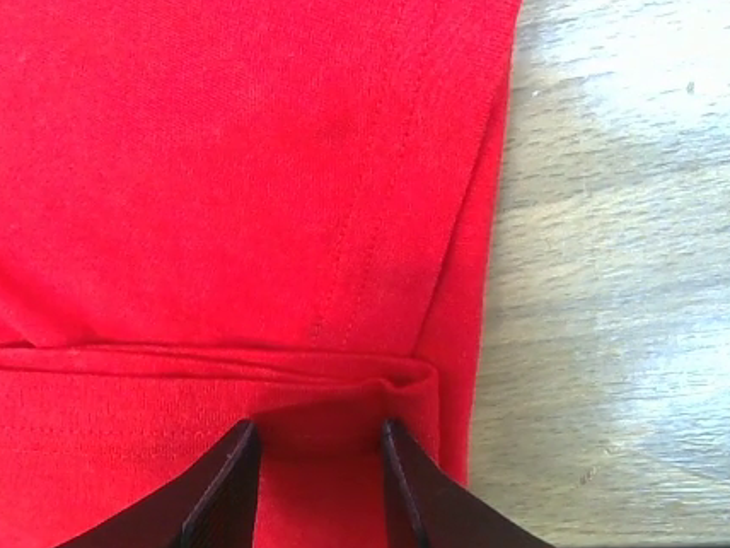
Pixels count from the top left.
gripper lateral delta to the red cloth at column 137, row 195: Left: 0.040 m
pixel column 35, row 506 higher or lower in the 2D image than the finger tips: Lower
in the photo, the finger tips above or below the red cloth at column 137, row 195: Below
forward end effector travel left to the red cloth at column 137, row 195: 0.041 m
